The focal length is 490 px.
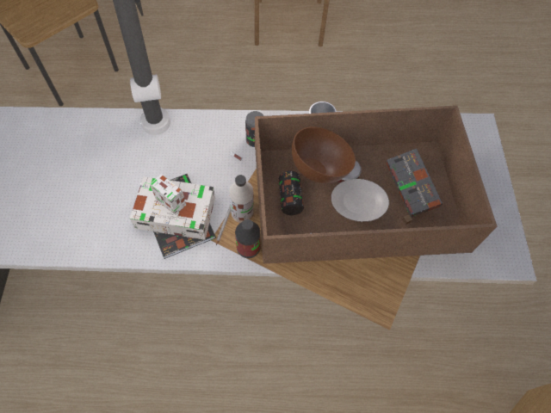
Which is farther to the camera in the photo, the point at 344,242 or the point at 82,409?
the point at 82,409

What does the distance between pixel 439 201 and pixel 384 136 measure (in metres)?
0.285

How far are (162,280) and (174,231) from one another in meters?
0.880

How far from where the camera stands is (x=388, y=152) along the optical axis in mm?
1603

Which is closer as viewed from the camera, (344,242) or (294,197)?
(344,242)

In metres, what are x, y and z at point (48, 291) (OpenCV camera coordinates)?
(-1.036, 0.388, 2.169)

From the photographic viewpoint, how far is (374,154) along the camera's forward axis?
1.598 meters

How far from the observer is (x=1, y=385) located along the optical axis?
197.0cm

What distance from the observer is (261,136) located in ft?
4.995

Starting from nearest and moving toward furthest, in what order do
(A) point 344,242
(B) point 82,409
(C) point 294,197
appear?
(A) point 344,242, (C) point 294,197, (B) point 82,409

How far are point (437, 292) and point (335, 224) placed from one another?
992 millimetres

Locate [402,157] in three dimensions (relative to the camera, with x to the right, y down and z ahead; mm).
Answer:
(374, -144, 1476)

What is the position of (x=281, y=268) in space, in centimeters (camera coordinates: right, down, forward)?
(1.8, 17.8, 140.2)

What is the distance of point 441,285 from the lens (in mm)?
2252

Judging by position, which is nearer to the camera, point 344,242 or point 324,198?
point 344,242

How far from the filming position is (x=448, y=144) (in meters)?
1.540

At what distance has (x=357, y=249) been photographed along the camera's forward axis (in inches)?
53.61

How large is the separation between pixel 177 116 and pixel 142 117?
0.120 metres

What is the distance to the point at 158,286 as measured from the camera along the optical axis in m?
2.199

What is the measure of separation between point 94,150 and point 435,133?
3.622 ft

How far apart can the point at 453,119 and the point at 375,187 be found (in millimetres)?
306

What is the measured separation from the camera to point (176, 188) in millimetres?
1320

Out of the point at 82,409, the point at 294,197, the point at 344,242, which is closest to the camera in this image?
the point at 344,242
